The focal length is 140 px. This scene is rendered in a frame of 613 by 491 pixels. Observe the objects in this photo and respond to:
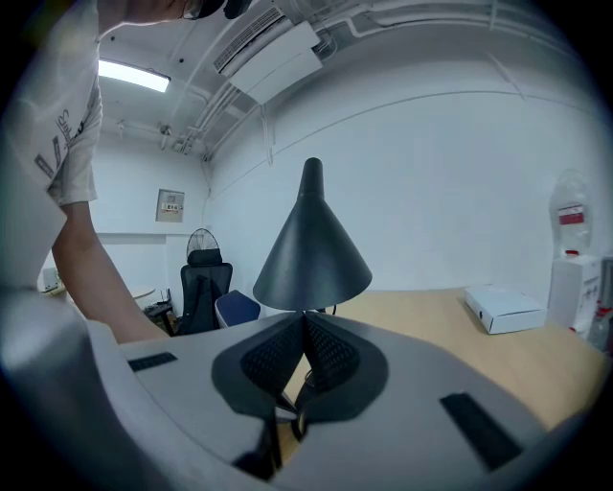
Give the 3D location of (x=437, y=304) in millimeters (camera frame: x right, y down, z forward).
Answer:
(613, 294, 521)

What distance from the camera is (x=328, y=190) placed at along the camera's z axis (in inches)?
43.64

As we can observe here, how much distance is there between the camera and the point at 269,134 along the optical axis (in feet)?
4.931

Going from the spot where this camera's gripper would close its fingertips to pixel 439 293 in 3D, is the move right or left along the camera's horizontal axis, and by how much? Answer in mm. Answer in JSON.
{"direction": "right", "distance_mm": 747}

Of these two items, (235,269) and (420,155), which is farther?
(235,269)

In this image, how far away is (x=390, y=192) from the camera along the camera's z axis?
0.863 meters

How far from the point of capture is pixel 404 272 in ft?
2.677

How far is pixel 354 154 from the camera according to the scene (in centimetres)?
98.3

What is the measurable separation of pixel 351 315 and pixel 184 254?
275.5 centimetres

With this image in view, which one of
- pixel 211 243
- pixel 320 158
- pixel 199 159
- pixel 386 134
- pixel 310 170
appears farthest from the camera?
pixel 199 159

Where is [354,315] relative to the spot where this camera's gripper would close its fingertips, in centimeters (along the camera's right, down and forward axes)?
(21.8, 27.9, 49.1)

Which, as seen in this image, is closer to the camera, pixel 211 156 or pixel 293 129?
pixel 293 129

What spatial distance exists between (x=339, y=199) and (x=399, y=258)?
0.595m

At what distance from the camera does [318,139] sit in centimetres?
114.7

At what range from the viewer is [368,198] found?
0.945 metres

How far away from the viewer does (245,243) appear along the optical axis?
1.686 meters

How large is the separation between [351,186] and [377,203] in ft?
0.785

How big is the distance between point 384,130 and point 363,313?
1.226 m

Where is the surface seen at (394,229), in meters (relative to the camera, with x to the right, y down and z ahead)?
(0.558, -0.084, 0.858)

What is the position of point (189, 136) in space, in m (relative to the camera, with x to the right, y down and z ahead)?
(-1.992, -1.774, 1.681)

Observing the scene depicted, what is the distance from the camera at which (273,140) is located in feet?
4.811

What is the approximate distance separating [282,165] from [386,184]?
1.025m

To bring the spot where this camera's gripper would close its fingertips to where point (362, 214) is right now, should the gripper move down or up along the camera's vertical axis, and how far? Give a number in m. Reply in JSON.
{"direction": "up", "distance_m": 0.251}

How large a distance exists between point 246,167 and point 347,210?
1517mm

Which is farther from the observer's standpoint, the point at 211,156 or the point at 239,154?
the point at 211,156

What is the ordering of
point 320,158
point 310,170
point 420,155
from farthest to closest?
1. point 320,158
2. point 420,155
3. point 310,170

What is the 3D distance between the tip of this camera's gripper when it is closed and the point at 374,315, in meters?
0.618
